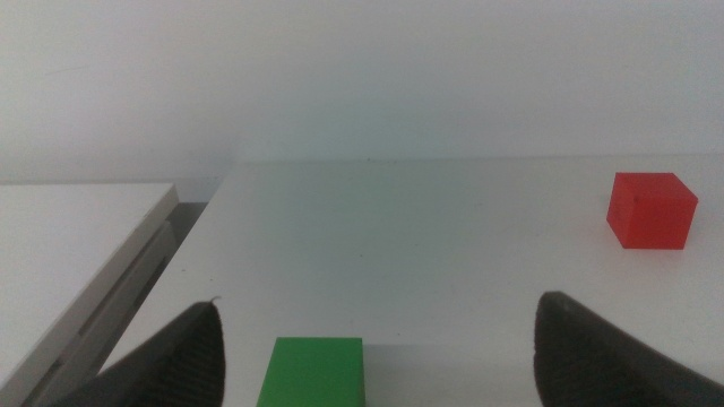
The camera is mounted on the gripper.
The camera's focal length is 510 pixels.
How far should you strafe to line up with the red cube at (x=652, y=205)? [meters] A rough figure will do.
0.24 meters to the right.
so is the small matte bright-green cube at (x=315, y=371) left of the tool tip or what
Yes.
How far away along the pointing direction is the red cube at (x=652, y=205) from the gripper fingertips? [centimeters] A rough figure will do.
30 centimeters.
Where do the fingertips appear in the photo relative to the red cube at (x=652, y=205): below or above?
Below.
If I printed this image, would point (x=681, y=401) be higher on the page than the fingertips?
No.
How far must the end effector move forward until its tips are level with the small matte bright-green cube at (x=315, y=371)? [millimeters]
123 millimeters.
